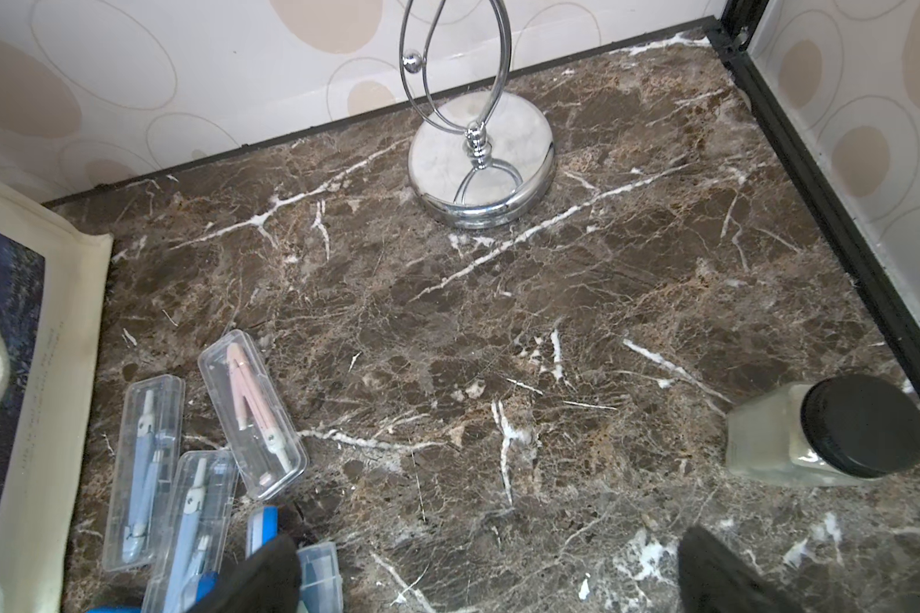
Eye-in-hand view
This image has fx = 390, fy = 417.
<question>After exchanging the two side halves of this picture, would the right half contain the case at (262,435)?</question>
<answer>yes</answer>
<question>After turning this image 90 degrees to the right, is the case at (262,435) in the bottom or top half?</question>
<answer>top</answer>
